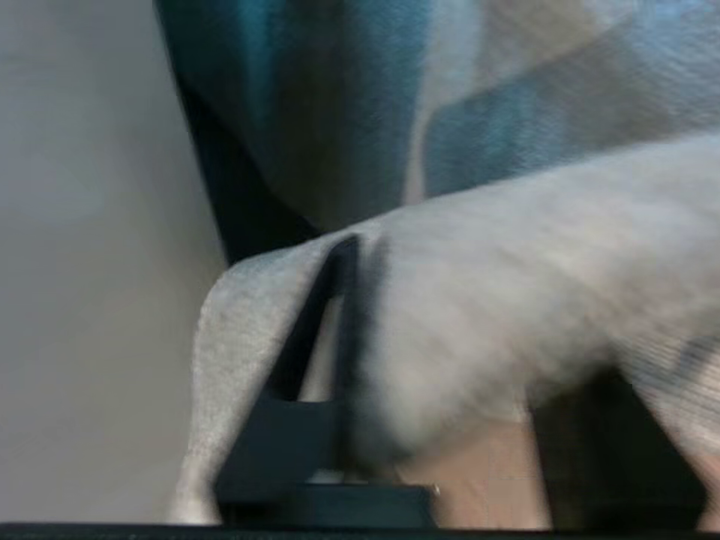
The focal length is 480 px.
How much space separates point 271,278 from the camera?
0.18 meters

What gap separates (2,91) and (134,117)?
3.7cm

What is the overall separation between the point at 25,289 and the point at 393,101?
0.677 feet

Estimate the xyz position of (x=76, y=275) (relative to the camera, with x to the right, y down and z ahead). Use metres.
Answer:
(-0.115, 0.002, 0.205)

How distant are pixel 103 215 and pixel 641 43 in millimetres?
208

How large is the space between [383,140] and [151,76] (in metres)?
0.17

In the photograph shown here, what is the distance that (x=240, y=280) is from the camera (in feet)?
0.61

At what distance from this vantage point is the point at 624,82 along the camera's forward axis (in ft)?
0.56

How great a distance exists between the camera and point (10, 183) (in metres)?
0.17

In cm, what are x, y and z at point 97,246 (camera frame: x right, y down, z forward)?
(-10.5, -0.9, 20.2)

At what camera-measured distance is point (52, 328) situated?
216 millimetres

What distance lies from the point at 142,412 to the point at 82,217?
0.15 metres

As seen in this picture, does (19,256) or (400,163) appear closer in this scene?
(19,256)

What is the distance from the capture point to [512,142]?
22.5cm

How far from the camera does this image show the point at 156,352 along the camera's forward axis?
0.27 meters

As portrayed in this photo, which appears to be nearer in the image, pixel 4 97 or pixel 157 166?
pixel 4 97

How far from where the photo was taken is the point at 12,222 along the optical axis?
0.576 feet

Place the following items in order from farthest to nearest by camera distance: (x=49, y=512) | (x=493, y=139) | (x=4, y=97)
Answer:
(x=49, y=512) > (x=493, y=139) > (x=4, y=97)

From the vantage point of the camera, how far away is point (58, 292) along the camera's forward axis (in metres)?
0.21

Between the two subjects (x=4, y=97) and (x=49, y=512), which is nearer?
(x=4, y=97)

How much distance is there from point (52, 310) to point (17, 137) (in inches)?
3.19

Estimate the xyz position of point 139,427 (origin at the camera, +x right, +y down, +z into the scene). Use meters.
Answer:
(-0.135, 0.097, 0.307)

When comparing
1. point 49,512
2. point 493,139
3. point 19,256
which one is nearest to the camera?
point 19,256
